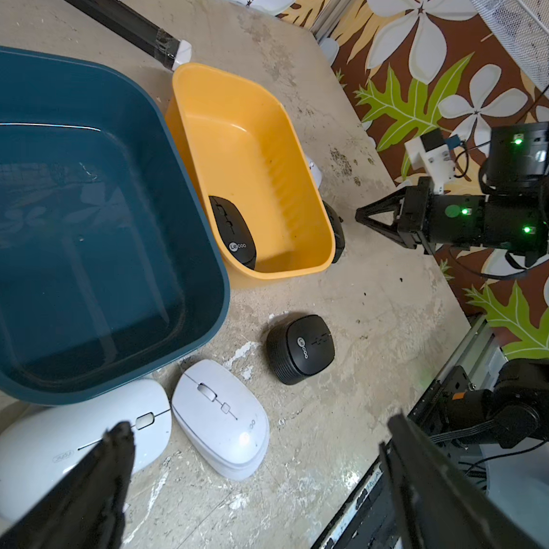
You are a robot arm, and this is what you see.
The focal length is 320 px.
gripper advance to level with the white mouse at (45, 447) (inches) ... 2.5
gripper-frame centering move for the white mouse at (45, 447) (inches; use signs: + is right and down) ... [-5.3, 3.9]
